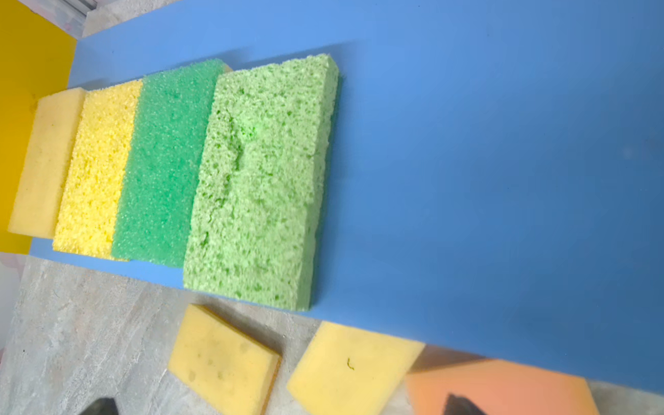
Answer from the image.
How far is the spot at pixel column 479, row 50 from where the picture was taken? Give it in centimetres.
about 16 centimetres
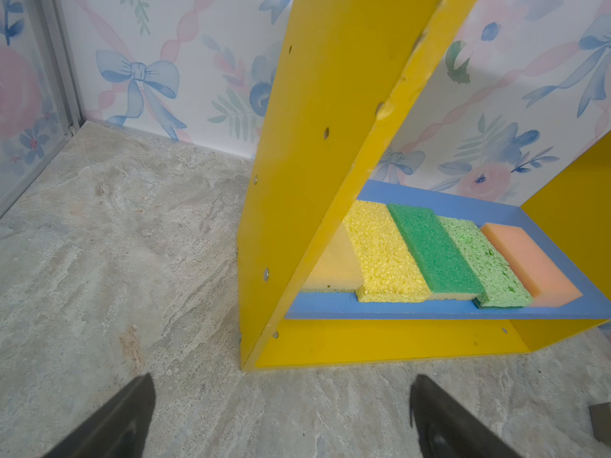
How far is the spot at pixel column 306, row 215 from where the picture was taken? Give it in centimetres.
about 17 centimetres
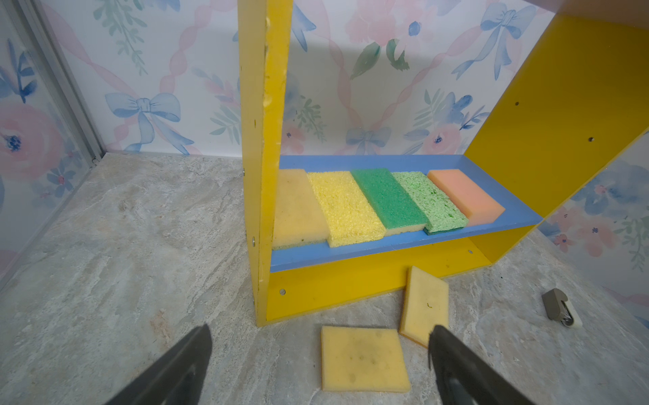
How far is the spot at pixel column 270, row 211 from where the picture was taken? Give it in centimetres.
about 18 centimetres
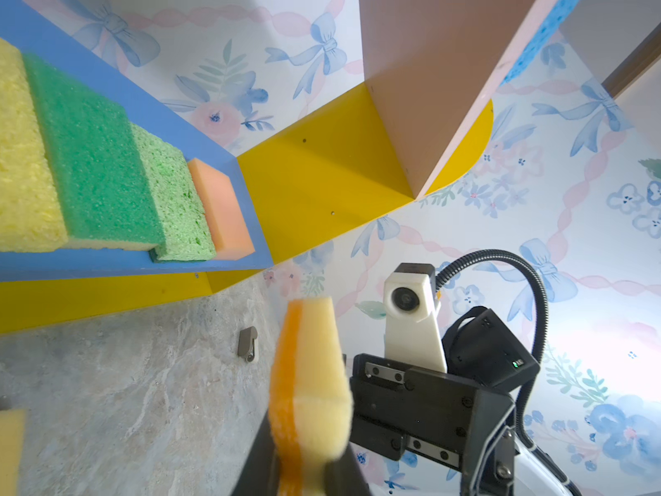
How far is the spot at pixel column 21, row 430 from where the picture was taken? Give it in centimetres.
about 18 centimetres
